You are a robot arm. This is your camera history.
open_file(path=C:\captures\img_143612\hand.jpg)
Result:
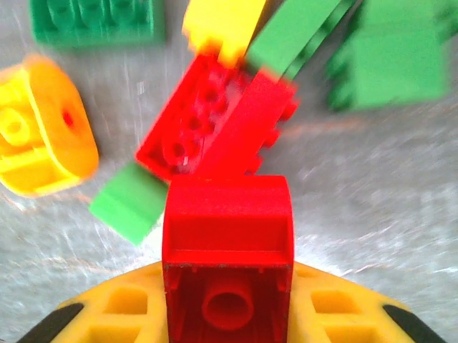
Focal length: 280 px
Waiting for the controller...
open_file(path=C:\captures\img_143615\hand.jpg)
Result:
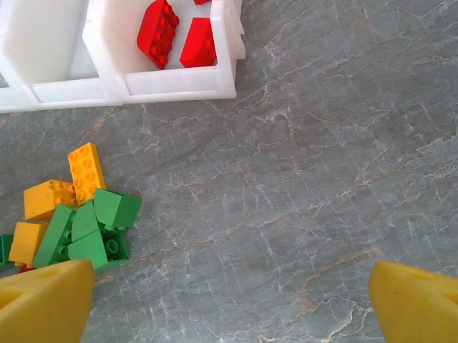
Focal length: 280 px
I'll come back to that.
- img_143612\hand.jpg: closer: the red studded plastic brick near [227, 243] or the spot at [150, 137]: the red studded plastic brick near [227, 243]
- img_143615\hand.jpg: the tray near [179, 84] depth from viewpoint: 25.2 cm
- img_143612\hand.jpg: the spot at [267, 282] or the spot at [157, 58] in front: the spot at [267, 282]
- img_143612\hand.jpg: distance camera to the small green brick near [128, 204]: 14.1 cm
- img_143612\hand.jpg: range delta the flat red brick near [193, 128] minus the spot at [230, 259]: 7.7 cm
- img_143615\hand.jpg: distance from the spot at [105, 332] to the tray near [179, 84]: 24.3 cm
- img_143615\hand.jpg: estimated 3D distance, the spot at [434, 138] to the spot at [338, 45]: 11.6 cm
